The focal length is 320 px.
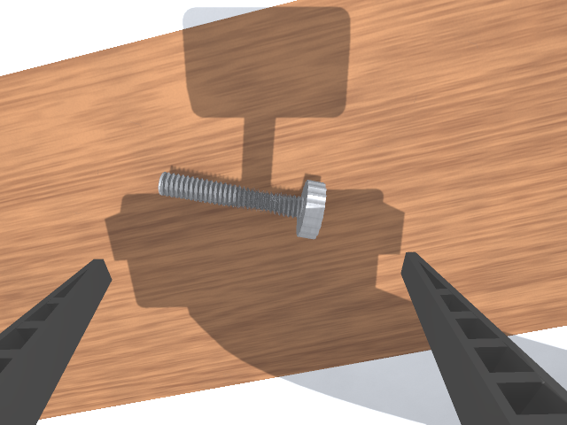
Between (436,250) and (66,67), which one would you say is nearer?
(66,67)

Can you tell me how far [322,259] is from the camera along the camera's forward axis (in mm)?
186

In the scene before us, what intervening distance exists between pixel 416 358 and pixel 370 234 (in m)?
0.10

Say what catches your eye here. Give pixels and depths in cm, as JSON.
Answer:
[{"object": "bolt", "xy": [237, 196], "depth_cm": 15.4}]

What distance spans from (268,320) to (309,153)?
0.349ft

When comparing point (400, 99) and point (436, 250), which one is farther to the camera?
point (436, 250)

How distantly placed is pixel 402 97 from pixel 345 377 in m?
0.18

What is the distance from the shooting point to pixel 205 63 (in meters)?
0.15

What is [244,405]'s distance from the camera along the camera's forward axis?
0.736 feet

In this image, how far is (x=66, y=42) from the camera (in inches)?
5.84

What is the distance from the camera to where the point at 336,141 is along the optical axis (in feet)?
0.54

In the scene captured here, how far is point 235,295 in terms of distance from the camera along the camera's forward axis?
0.19 metres

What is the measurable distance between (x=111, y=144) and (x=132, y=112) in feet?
0.07

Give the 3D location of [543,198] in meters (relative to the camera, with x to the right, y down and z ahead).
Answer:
(0.142, -0.007, 0.175)

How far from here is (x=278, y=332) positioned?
203 mm

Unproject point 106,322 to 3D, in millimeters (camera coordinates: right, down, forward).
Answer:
(-110, 69, 200)

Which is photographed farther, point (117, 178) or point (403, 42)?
point (117, 178)

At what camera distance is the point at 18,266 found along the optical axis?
7.34 inches
